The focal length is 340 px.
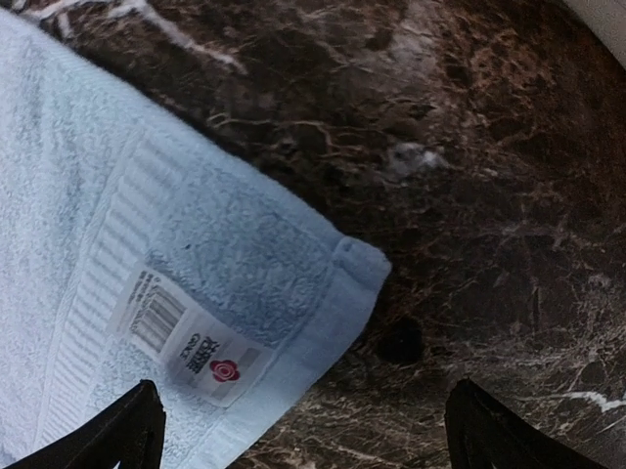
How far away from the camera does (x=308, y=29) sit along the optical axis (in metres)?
0.078

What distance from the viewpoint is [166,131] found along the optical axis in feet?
0.278

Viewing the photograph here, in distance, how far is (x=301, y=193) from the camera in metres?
0.088

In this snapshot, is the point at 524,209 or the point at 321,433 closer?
the point at 524,209

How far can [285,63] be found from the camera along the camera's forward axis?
0.080 meters

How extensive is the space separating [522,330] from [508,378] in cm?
2.0

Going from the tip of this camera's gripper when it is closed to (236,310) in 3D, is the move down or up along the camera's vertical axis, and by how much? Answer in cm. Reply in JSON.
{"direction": "up", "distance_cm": 3.0}

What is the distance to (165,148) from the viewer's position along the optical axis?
8.6cm

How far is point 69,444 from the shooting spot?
2.09 inches

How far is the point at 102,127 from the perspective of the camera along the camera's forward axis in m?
0.084

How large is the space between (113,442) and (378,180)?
0.098 m

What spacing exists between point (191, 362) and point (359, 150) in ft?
0.273

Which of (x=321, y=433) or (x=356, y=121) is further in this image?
(x=321, y=433)

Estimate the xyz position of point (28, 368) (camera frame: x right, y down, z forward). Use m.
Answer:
(-0.125, 0.061, 0.108)

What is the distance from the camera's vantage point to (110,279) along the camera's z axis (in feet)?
0.311

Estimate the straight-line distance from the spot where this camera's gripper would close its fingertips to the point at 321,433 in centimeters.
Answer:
2.4

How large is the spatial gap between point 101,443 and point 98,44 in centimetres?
11.2

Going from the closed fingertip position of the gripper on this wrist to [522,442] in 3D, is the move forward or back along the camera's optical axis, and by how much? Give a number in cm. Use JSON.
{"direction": "back", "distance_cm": 3.9}

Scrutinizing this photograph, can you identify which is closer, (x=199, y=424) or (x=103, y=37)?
(x=103, y=37)

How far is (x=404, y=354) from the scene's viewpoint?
0.097 meters

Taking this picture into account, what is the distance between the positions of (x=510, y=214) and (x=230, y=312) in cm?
8.7

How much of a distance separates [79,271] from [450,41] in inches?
5.26

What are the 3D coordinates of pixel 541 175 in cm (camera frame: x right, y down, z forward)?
(7.2, -1.8, 8.3)

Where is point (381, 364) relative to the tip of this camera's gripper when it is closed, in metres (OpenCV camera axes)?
(0.024, -0.011, 0.005)

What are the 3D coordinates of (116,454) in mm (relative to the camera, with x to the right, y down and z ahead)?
(-50, 58, 66)
